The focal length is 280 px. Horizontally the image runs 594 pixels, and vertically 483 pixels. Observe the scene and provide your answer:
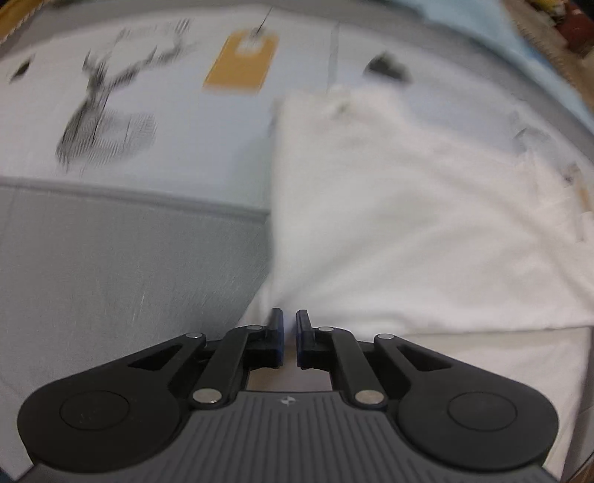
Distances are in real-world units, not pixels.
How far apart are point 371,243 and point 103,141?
0.245 meters

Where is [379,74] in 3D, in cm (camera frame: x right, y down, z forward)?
(10.1, -19.6, 25.6)

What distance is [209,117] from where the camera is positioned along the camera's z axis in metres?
0.212

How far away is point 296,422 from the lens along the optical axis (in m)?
0.052

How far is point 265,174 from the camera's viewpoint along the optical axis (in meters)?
0.203

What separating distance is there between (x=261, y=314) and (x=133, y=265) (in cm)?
9.8

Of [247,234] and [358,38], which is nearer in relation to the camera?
[247,234]

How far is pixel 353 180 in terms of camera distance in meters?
0.190

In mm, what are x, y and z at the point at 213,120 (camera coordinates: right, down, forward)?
(-66, -109, 212)

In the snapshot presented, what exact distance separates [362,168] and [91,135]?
24.7cm

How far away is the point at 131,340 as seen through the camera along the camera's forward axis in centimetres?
15.9

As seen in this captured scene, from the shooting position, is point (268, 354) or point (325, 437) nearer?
point (325, 437)

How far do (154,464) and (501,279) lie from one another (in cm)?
27.3

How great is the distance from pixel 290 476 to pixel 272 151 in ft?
0.683

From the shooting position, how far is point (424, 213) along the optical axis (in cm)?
19.2

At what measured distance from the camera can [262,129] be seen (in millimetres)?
214

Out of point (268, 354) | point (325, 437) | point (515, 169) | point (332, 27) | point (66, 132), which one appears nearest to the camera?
point (325, 437)

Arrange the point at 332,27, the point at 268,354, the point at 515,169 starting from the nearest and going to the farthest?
1. the point at 268,354
2. the point at 515,169
3. the point at 332,27

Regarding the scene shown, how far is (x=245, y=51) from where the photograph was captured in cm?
24.3

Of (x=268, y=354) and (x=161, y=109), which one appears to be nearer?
(x=268, y=354)

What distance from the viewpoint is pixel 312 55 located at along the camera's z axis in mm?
252

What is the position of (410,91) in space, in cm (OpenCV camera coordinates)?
(13.6, -17.8, 25.5)

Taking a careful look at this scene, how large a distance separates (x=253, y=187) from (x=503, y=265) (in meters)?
0.234
